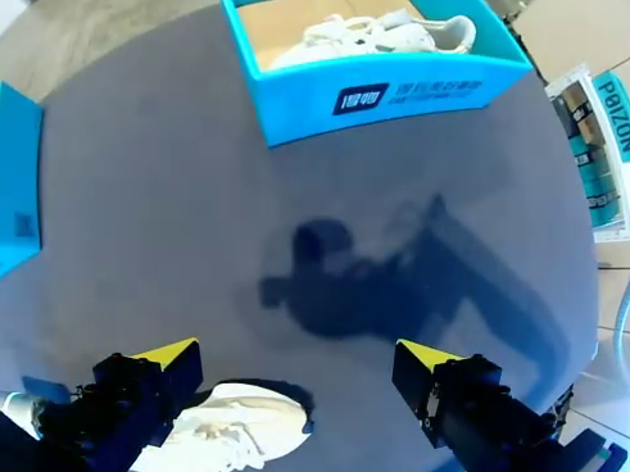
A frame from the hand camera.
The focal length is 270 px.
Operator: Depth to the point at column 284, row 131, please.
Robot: 28.4 cm or so.
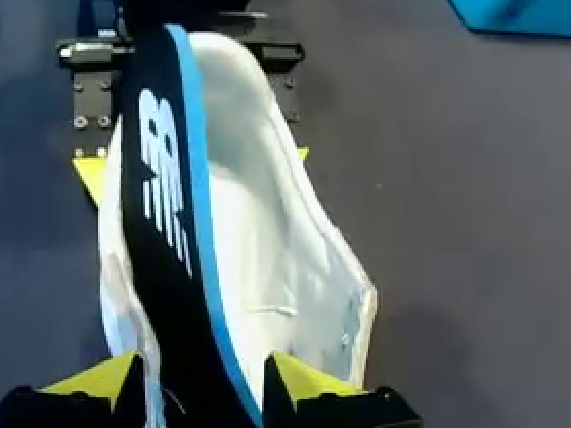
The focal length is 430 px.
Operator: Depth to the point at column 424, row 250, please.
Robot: 28.2 cm or so.
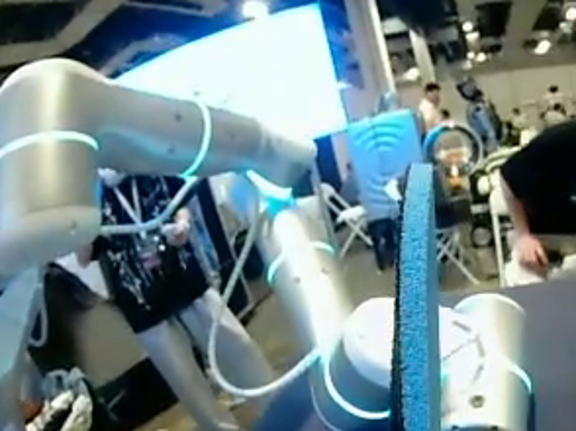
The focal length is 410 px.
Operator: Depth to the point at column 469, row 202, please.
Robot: 265.7 cm or so.
